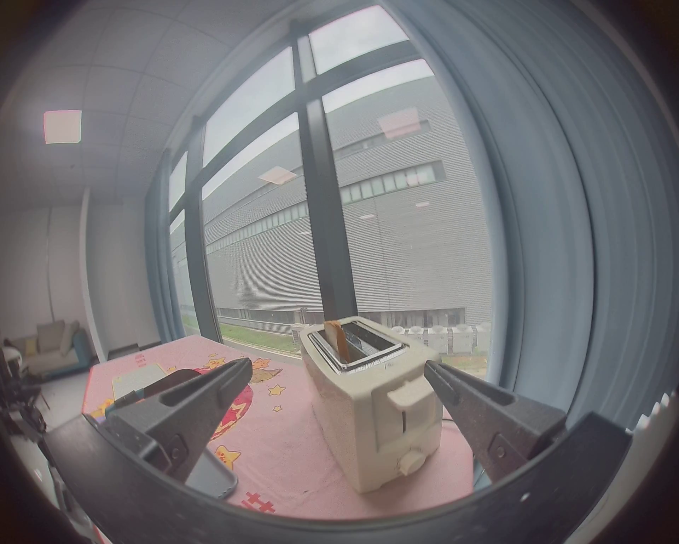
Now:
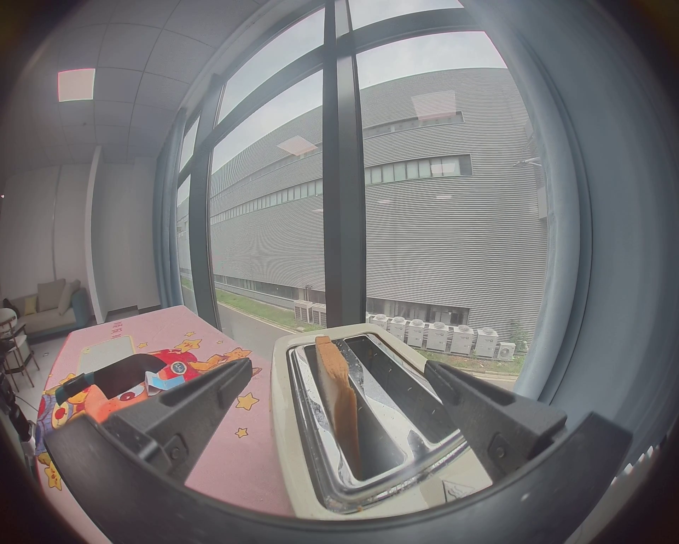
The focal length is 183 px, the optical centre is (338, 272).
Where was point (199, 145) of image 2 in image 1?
[189, 184]
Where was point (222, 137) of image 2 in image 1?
[211, 176]
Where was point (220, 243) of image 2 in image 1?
[220, 276]
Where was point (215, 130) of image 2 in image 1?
[204, 170]
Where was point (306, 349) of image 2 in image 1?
[318, 333]
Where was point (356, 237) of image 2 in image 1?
[341, 258]
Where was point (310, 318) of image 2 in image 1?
hidden
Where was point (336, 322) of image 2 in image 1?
hidden
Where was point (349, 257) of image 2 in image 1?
[338, 275]
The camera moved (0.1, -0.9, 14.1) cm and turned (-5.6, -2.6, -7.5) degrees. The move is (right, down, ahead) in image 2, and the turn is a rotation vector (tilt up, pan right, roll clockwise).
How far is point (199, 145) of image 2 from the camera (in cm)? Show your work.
Same point in image 1: (189, 184)
Lens distortion: too large to triangulate
Estimated depth ≈ 117.9 cm
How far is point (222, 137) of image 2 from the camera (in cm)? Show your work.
Same point in image 1: (211, 176)
Lens distortion: too large to triangulate
Estimated depth ≈ 114.6 cm
